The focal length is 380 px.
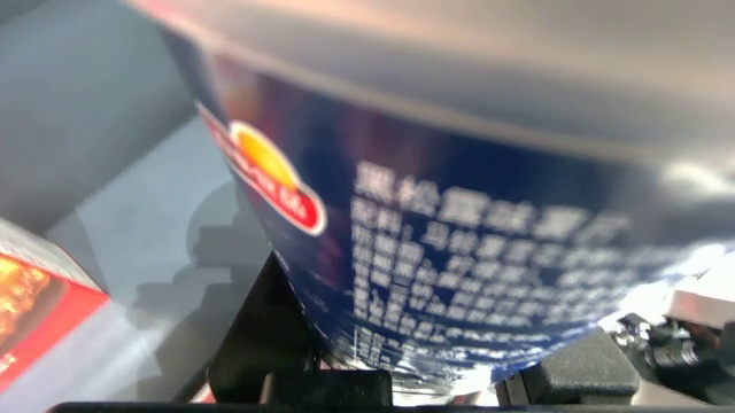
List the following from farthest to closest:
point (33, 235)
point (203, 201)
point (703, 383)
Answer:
point (703, 383) > point (203, 201) > point (33, 235)

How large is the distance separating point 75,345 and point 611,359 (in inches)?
8.89

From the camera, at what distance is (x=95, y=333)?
0.615ft

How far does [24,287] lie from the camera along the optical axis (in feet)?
0.48

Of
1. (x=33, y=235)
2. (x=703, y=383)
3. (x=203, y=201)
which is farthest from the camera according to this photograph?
(x=703, y=383)

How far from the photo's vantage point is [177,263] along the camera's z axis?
206 millimetres

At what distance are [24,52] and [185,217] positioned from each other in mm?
165

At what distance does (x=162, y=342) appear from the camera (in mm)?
190

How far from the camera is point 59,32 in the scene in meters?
0.26

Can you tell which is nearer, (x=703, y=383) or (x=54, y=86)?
(x=54, y=86)

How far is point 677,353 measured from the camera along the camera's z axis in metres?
0.39

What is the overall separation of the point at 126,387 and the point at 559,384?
0.20 meters

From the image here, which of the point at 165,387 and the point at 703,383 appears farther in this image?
the point at 703,383

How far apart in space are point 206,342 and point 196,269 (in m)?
0.04

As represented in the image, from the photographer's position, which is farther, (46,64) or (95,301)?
(46,64)

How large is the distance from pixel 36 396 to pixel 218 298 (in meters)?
0.09

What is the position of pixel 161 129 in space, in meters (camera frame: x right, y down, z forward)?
(-0.131, -0.051, 0.237)

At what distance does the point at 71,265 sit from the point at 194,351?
74 mm

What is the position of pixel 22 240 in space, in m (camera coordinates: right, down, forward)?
(-0.147, 0.013, 0.159)

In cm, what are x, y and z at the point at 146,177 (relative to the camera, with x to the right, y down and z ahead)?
(-13.2, -1.9, 22.3)

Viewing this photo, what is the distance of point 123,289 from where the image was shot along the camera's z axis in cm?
19.7

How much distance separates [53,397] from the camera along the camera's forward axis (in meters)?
0.17

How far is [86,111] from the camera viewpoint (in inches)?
9.22
